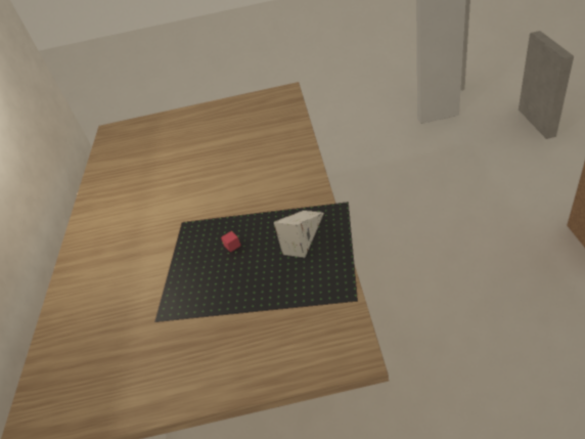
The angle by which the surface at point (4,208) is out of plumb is 0°.
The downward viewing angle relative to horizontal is 42°.
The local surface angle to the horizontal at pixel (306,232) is 90°.
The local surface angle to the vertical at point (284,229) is 1°.
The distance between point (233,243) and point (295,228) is 182 millimetres.
